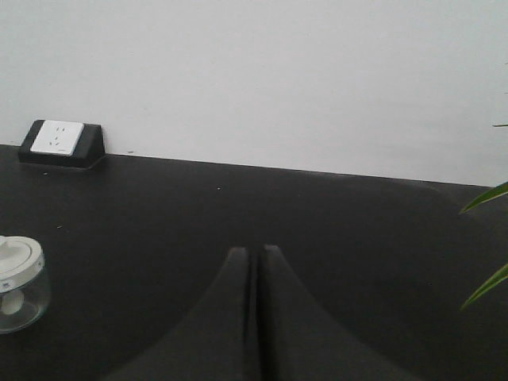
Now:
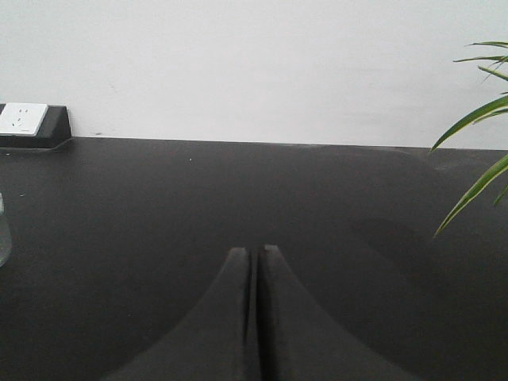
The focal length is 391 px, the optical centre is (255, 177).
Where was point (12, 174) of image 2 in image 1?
[49, 199]
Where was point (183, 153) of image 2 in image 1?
[212, 180]
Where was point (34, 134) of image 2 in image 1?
[70, 154]
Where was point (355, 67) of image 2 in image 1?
[391, 101]
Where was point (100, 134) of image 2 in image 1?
[132, 152]
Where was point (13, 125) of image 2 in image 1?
[51, 143]
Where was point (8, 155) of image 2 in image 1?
[46, 174]
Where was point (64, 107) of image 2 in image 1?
[99, 126]
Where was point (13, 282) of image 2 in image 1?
[50, 333]
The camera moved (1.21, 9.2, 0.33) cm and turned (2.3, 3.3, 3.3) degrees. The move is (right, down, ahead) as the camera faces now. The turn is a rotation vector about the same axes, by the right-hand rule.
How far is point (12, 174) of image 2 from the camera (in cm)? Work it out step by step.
Same point in image 1: (49, 199)
Lens distortion: small
Corrected for the turn = (49, 199) rotated by (-2.3, -3.3, -3.3) degrees = (21, 229)
Shift in y = 229 - 174 = 55 px
Pixels from centre = 229 - 177 = 52 px
Depth = (focal length * move down - pixels from centre * move ahead) / shift = (391 * 9.2 - 52 * 0.33) / 55 = (3597.2 - 17.16) / 55 = 3580.04 / 55 = 65.1 cm
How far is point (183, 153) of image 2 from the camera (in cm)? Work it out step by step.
Same point in image 1: (212, 180)
Lens distortion: small
Corrected for the turn = (212, 180) rotated by (-2.3, -3.3, -3.3) degrees = (190, 199)
Shift in y = 199 - 153 = 46 px
Pixels from centre = 199 - 177 = 22 px
Depth = (focal length * move down - pixels from centre * move ahead) / shift = (391 * 9.2 - 22 * 0.33) / 46 = (3597.2 - 7.26) / 46 = 3589.94 / 46 = 78.0 cm
